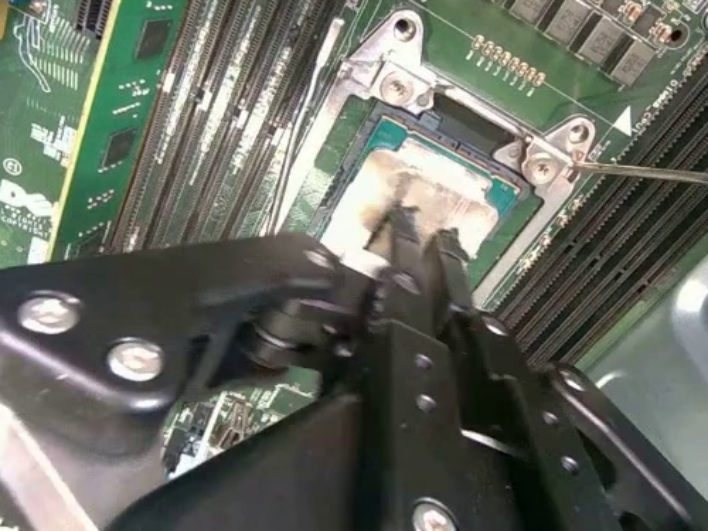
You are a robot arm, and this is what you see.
what depth is the point at column 581, row 95 at
Tell me briefly.
It's roughly 14.9 cm from the lens.
I'm trying to tell which is farther from the camera, the point at column 588, row 409 or the point at column 435, row 230. Tell me briefly.
The more distant is the point at column 435, row 230.
Range to the cpu near column 443, row 197? Tell me briefly.
15.9 cm, roughly.
Quick sanity check: the point at column 281, row 334 more than 20 cm out from the camera? (Y/N)
N
i need the depth for the point at column 191, row 421
Tell me briefly.
Depth: 22.5 cm.
How far is it from the cpu near column 443, row 197 over to the point at column 544, row 293? Tell me briefly.
Just about 5.3 cm.
